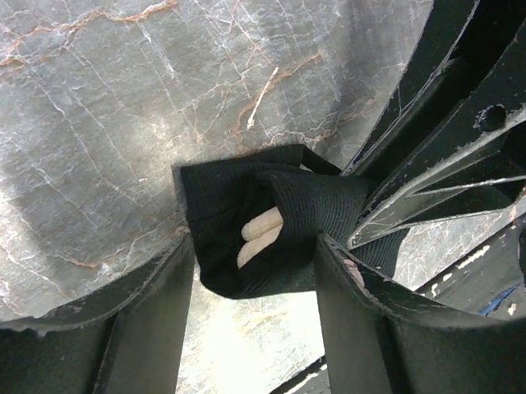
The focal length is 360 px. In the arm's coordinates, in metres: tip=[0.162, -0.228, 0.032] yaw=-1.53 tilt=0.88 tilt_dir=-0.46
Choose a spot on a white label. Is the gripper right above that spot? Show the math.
White label: at (260, 234)
Where the gripper would land: (252, 242)
Offset right in the picture ≈ 0.002 m
Offset up in the picture ≈ 0.004 m
Picture right, in the arm's axes = (cos(yaw), sin(yaw)) = (cos(-1.53), sin(-1.53)) = (0.041, -0.999)
Picture up, in the arm's axes = (-sin(yaw), cos(yaw)) = (0.999, 0.041)
Move = offset right × picture right + offset up × picture up = 0.002 × (0.041, -0.999) + 0.004 × (0.999, 0.041) = (0.004, -0.002) m
Target = tip + move = (0.162, -0.228) + (0.004, -0.002) = (0.166, -0.230) m
Distance to move = √(0.004² + (-0.002)²) = 0.004 m
Lined up (within 0.02 m)? 0.004 < 0.02, so yes
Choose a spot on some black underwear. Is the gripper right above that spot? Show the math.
Black underwear: at (227, 197)
Where the gripper would land: (252, 242)
Offset right in the picture ≈ -0.003 m
Offset up in the picture ≈ 0.017 m
Picture right, in the arm's axes = (cos(yaw), sin(yaw)) = (cos(-1.53), sin(-1.53)) = (0.041, -0.999)
Picture up, in the arm's axes = (-sin(yaw), cos(yaw)) = (0.999, 0.041)
Move = offset right × picture right + offset up × picture up = -0.003 × (0.041, -0.999) + 0.017 × (0.999, 0.041) = (0.017, 0.004) m
Target = tip + move = (0.162, -0.228) + (0.017, 0.004) = (0.179, -0.224) m
Distance to move = √(0.017² + 0.004²) = 0.017 m
Lined up (within 0.02 m)? 0.017 < 0.02, so yes
